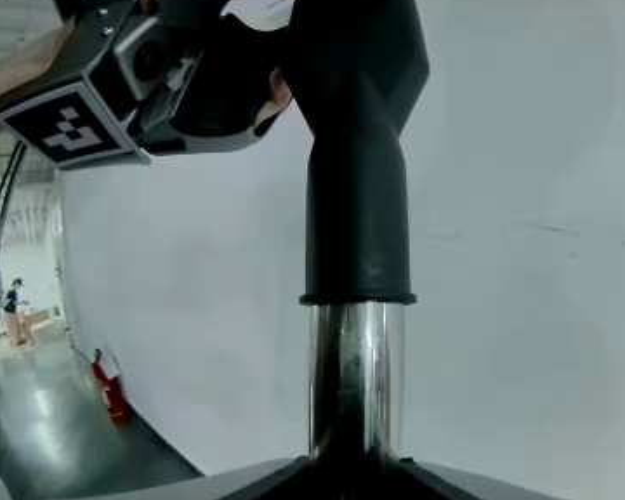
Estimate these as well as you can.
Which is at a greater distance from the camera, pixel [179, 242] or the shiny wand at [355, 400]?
Pixel [179, 242] lies farther out.
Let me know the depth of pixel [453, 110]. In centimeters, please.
About 28.3 centimeters from the camera.
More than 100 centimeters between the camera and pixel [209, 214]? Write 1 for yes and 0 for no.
0
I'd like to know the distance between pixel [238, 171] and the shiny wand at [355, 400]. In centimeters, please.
I'd say 49.1 centimeters.
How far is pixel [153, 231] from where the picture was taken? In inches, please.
Maybe 28.2 inches.
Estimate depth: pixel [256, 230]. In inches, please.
I'd estimate 18.6 inches.
